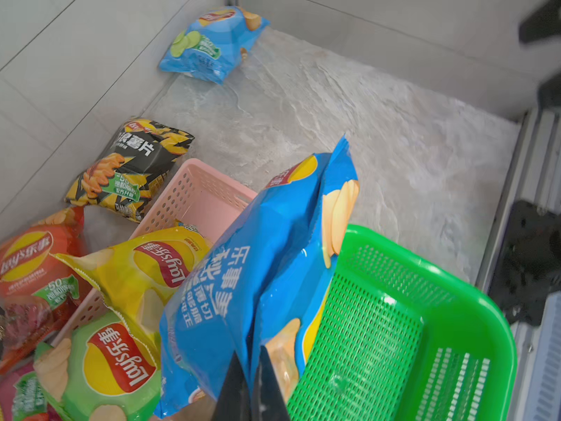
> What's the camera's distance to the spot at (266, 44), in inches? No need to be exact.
23
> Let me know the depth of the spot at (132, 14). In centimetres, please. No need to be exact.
41
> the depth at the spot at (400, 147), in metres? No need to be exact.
0.50
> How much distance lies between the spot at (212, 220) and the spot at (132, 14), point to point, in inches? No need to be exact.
15
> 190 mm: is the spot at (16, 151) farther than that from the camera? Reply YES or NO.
YES.
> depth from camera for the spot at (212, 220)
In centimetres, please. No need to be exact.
42
